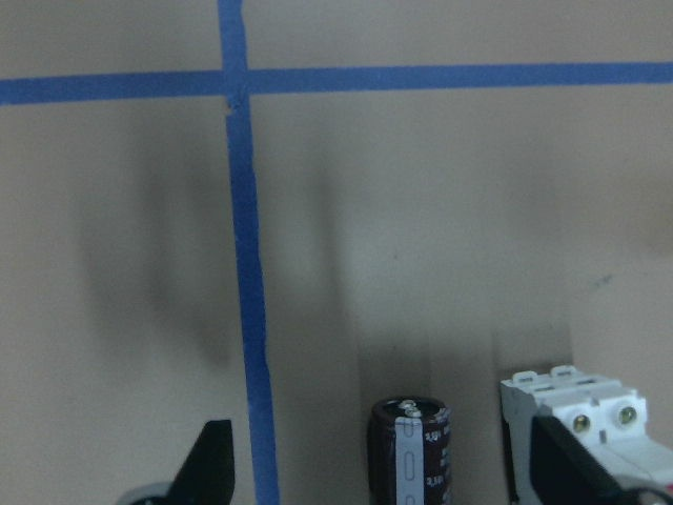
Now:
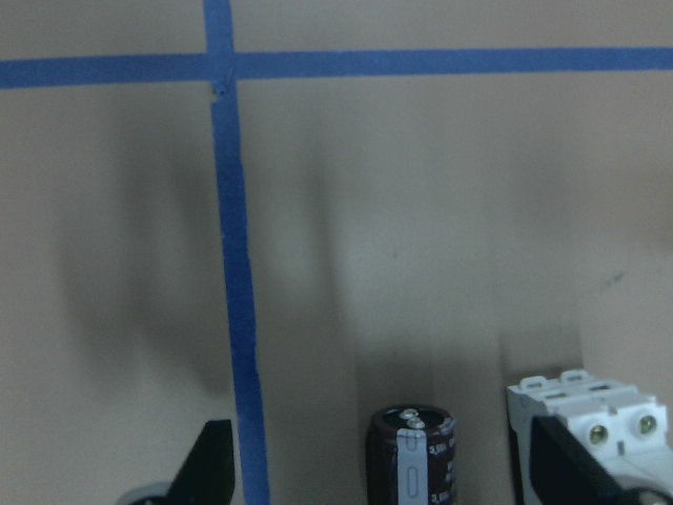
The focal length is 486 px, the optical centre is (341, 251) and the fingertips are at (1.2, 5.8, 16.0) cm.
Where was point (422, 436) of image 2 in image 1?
[419, 423]
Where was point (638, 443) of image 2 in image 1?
[619, 432]
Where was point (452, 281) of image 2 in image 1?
[449, 281]
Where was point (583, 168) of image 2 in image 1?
[574, 176]
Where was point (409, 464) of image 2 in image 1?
[406, 449]
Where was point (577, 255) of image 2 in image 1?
[568, 257]
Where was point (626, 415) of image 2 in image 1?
[608, 406]
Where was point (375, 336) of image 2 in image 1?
[376, 331]
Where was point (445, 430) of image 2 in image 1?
[440, 419]
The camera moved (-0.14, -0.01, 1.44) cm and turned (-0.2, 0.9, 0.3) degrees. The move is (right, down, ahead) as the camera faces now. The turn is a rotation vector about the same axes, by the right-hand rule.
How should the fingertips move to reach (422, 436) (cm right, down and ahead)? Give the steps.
Match in image 1: (419, 423)
Lens distortion: small
Without the rotation = (419, 423) rotated by (0.2, -0.9, -0.3) degrees = (412, 420)
Shift in y = 420 − 436 = -16 px
Pixels from centre = 420 − 251 = 169 px
Depth = (focal length × move down − pixels from centre × move ahead) / shift = (486 × (-0.01) − 169 × 1.44) / (-16) = (-4.86 − 243.36) / (-16) = -248.22 / (-16) = 15.5 cm
Right of the camera = (x − centre x) × depth / focal length = (422 − 341) × 15.5 / 486 = 2.6 cm
Down from the camera = (y − centre y) × depth / focal length = (436 − 251) × 15.5 / 486 = 5.9 cm
From the fingertips = (right, down, depth) − fingertips = (2.6, 5.9, 15.5) − (1.2, 5.8, 16.0) = (1.4, 0.1, -0.5) cm
Between the fingers? yes
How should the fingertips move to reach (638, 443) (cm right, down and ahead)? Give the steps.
Match in image 1: (619, 432)
Lens distortion: small
Without the rotation = (619, 432) rotated by (0.2, -0.9, -0.3) degrees = (610, 427)
Shift in x = 610 − 638 = -28 px
Pixels from centre = 610 − 341 = 269 px
Depth = (focal length × move right − pixels from centre × move ahead) / shift = (486 × (-0.14) − 269 × 1.44) / (-28) = (-68.04 − 387.36) / (-28) = -455.4 / (-28) = 16.3 cm
Right of the camera = (x − centre x) × depth / focal length = (638 − 341) × 16.3 / 486 = 10.0 cm
Down from the camera = (y − centre y) × depth / focal length = (443 − 251) × 16.3 / 486 = 6.4 cm
From the fingertips = (right, down, depth) − fingertips = (10.0, 6.4, 16.3) − (1.2, 5.8, 16.0) = (8.8, 0.6, 0.3) cm
Between the fingers? no
